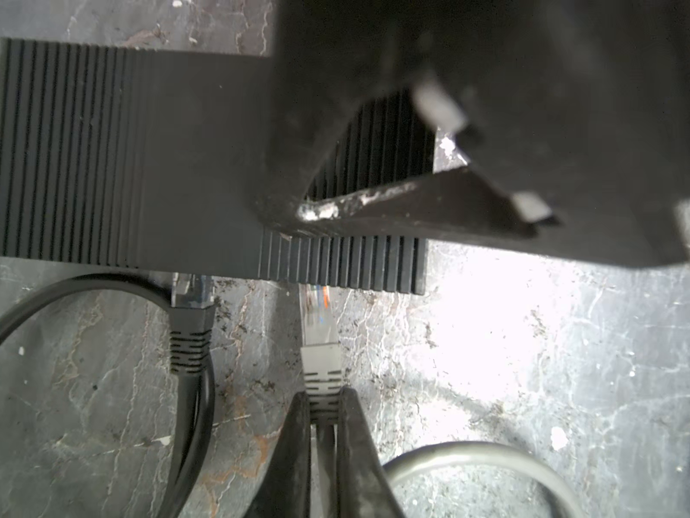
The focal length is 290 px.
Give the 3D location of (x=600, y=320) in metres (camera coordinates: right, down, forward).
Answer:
(0.097, 0.022, 0.119)

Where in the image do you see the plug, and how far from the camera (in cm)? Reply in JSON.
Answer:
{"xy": [321, 358], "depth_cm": 9.3}

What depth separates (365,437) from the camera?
71mm

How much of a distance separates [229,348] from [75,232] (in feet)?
0.209

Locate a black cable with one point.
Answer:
(189, 341)

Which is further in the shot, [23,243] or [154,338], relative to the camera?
[154,338]

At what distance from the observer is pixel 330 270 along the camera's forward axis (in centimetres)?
9.0

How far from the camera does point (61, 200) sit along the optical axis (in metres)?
0.085

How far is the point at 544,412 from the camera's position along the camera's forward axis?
0.120 metres

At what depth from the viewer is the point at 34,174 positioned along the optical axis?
0.278ft

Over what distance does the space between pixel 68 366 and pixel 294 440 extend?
107mm

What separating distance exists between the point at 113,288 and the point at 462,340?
0.139m

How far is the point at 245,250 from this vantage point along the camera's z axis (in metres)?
0.089

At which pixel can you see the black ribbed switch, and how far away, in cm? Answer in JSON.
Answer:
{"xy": [127, 152], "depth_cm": 8.7}

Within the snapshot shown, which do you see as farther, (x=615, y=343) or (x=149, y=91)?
(x=615, y=343)

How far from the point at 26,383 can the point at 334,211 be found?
14.7cm

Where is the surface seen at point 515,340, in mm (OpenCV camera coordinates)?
(65, 29, 118)

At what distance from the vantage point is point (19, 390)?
11.2 cm

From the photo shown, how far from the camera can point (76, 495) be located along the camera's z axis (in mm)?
114
